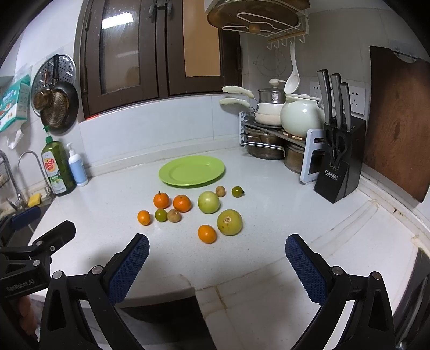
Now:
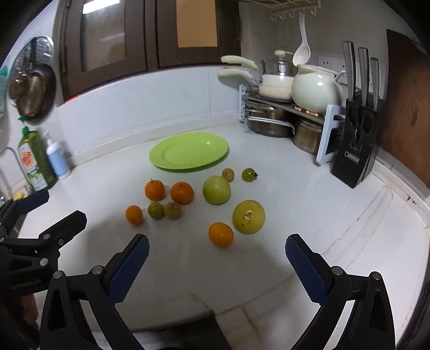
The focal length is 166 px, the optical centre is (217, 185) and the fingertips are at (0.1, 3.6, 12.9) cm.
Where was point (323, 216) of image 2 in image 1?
[297, 226]
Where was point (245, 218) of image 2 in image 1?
[224, 221]
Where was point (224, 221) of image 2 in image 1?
[209, 224]
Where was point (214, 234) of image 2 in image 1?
[201, 233]
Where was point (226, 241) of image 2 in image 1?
[209, 238]
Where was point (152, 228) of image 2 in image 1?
[157, 228]
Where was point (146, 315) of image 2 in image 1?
[144, 288]
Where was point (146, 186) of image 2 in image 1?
[154, 197]
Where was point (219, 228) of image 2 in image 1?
[205, 229]
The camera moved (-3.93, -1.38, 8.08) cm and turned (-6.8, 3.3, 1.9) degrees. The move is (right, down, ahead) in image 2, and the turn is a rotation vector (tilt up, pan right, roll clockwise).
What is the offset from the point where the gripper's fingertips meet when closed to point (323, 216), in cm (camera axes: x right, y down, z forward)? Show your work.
Same point in image 1: (297, 226)
Lens distortion: too large to triangulate
Estimated depth ≈ 25.3 cm
Right of the camera ≈ 19.2 cm
Down from the camera ≈ 5.7 cm
Offset = (right, down, depth) - fingertips = (19.2, 5.7, 25.3) - (0.1, 3.6, 12.9) = (19.1, 2.1, 12.4) cm
Would closing now pinch that exact spot? no
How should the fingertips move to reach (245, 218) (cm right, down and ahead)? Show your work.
Same point in image 1: (224, 221)
Lens distortion: small
Corrected for the turn = (224, 221) rotated by (6.8, -3.3, -1.9) degrees = (215, 201)
Parallax in x = 215 - 245 = -30 px
Pixels from centre = 215 - 217 = -2 px
Depth = (focal length × move right - pixels from centre × move ahead) / parallax = (166 × (-3.93) - (-2) × 8.08) / (-30) = (-652.38 - (-16.16)) / (-30) = -636.22 / (-30) = 21.2 cm
Right of the camera ≈ 3.7 cm
Down from the camera ≈ 4.3 cm
Offset = (right, down, depth) - fingertips = (3.7, 4.3, 21.2) - (0.1, 3.6, 12.9) = (3.6, 0.7, 8.3) cm
Would closing now pinch that exact spot? no
